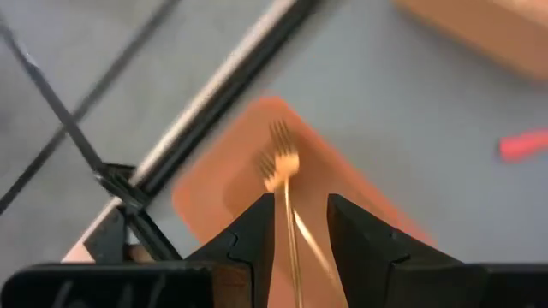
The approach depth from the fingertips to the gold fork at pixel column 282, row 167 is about 14.1 cm.
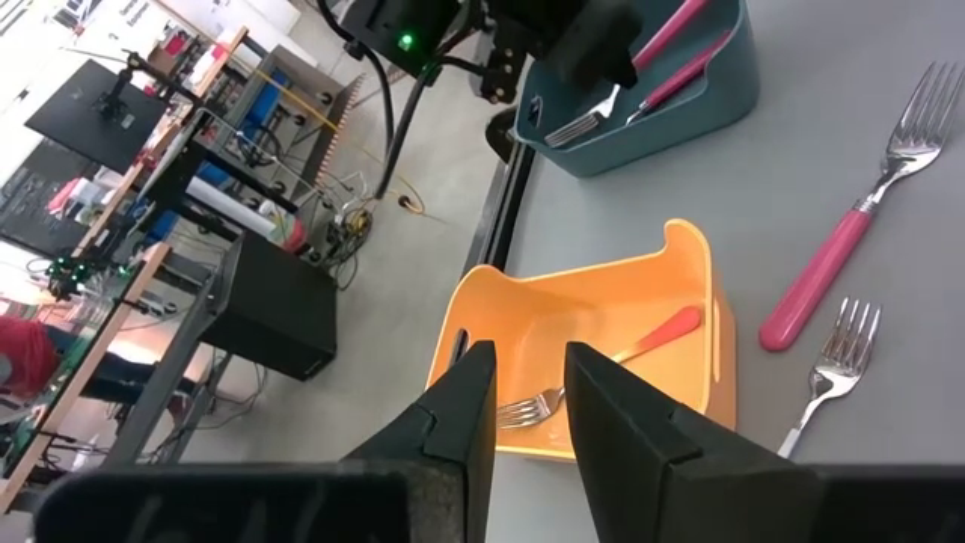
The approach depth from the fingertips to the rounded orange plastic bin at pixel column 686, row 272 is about 20.3 cm.
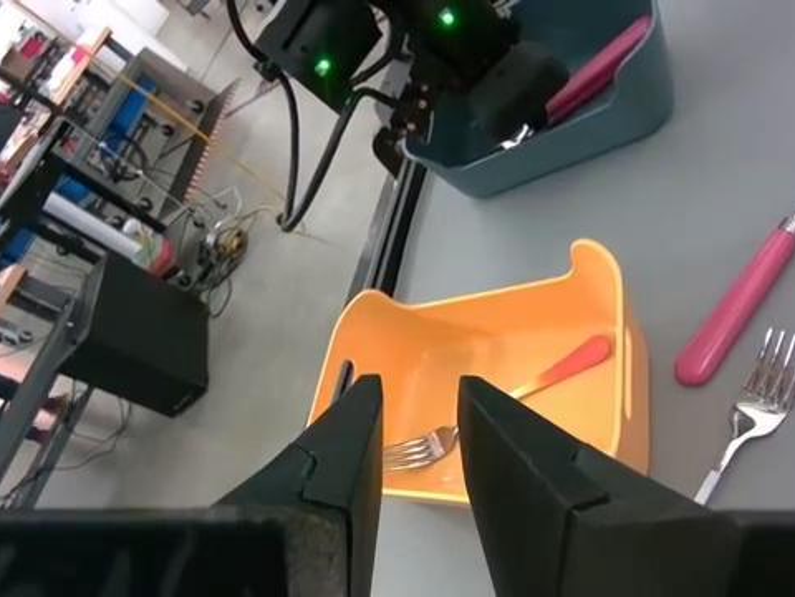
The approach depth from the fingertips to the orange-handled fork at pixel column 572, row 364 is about 20.9 cm.
